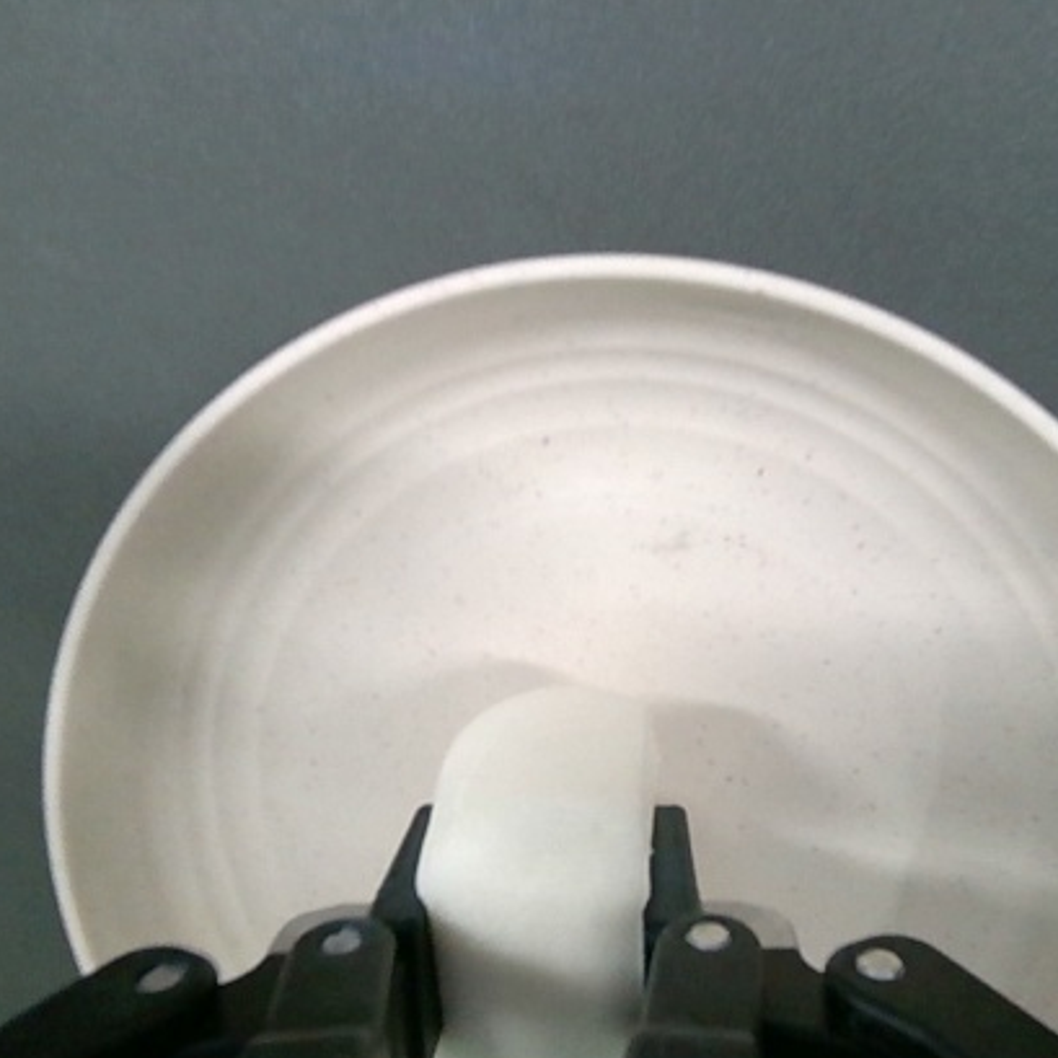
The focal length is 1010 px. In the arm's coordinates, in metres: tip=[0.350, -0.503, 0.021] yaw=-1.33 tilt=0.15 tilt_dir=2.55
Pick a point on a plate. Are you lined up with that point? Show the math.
Plate: at (715, 492)
Spot straight below the gripper: (553, 907)
Gap right in the image ≈ 0.026 m
Gap up in the image ≈ 0.065 m
Image right, in the arm's axes = (cos(yaw), sin(yaw)) = (cos(-1.33), sin(-1.33)) = (0.238, -0.971)
Image up, in the arm's axes = (-sin(yaw), cos(yaw)) = (0.971, 0.238)
Move = gap right * image right + gap up * image up = 0.026 * (0.238, -0.971) + 0.065 * (0.971, 0.238) = (0.069, -0.010) m
New position = tip + move = (0.350, -0.503) + (0.069, -0.010) = (0.419, -0.513) m
Length of the move = sqrt(0.069^2 + (-0.010)^2) = 0.070 m
Lined up (within 0.02 m)? 0.070 >= 0.02, so no
